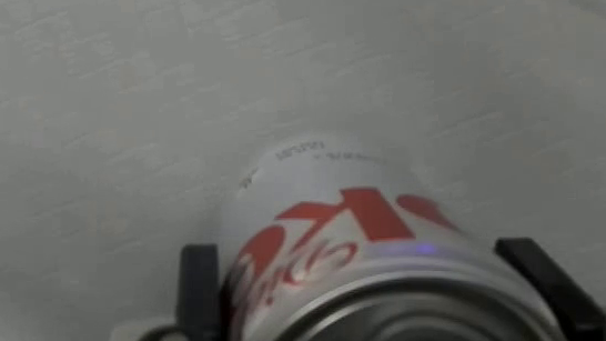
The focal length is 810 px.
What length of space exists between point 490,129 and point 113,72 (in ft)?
0.340

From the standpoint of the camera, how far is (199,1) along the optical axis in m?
0.212

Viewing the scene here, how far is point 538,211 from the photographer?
23.7cm

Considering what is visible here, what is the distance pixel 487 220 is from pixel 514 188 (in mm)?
11

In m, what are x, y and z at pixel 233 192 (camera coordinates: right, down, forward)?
(-0.019, 0.006, 0.218)

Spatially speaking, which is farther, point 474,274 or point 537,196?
point 537,196

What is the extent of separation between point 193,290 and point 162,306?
8.7 centimetres

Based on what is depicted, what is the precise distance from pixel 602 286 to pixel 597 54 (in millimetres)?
67

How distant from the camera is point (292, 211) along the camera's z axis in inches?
6.49

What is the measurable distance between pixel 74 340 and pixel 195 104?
78 millimetres

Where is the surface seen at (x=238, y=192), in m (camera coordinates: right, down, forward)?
(-0.017, 0.006, 0.211)

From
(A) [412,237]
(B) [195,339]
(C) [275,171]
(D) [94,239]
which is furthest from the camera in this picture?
(D) [94,239]

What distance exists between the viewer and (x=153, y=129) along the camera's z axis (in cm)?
21.8

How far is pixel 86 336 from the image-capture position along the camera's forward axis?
0.230m

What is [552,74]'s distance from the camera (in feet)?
0.747

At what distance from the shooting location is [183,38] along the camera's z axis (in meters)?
0.213

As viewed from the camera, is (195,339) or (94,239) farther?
(94,239)

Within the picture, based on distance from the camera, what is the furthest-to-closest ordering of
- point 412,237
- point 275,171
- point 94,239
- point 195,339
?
point 94,239, point 275,171, point 412,237, point 195,339

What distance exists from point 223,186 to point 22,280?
6.4 cm

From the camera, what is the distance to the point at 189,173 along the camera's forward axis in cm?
22.2

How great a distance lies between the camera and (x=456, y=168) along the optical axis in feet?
0.758

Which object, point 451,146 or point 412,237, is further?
point 451,146

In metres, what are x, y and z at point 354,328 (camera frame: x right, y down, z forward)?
(0.008, 0.025, 0.131)
